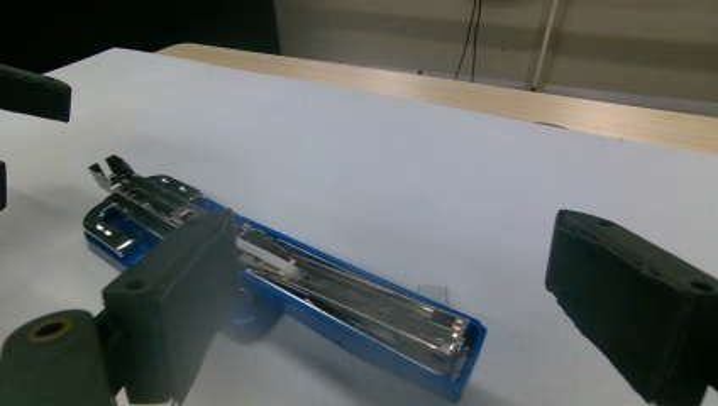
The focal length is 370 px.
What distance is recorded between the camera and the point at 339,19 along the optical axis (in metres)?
1.43

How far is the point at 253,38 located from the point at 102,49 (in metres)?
0.46

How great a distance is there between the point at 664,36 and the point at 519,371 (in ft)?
4.48

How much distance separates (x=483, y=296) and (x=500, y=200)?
6.9 centimetres

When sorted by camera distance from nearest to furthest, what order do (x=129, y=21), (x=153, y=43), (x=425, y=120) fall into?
1. (x=425, y=120)
2. (x=129, y=21)
3. (x=153, y=43)

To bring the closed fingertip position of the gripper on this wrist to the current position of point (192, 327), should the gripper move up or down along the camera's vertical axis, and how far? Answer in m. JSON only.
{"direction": "down", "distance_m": 0.017}

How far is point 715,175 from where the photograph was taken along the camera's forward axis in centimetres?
21.5

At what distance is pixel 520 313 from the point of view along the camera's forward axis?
6.19 inches

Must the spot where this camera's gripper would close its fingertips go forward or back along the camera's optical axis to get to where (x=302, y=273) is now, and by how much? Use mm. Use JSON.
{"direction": "forward", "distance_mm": 28}

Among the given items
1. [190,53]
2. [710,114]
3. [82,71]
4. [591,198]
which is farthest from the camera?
[710,114]

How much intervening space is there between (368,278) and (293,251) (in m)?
0.03

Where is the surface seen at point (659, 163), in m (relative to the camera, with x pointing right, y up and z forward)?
(0.188, 0.024, 0.228)

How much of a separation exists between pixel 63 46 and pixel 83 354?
934 mm

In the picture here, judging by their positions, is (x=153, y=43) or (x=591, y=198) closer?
(x=591, y=198)

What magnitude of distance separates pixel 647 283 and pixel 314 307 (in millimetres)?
96

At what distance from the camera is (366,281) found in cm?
13.3

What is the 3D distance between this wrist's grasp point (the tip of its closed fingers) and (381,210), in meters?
0.10

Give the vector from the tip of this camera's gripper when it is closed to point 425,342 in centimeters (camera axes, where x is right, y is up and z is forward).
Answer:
(1.1, -3.5, -0.2)

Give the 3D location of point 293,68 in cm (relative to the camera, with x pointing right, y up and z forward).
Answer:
(-7.9, 16.5, 45.2)

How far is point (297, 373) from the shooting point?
0.14 metres

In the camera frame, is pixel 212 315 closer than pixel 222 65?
Yes

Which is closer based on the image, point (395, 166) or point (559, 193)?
point (559, 193)

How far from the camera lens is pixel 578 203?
0.20m

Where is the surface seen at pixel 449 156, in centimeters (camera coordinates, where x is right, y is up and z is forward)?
(6.2, 3.1, 24.9)

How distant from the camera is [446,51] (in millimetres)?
1331

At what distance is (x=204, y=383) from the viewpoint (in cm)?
14.4

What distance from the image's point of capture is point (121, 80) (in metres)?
0.40
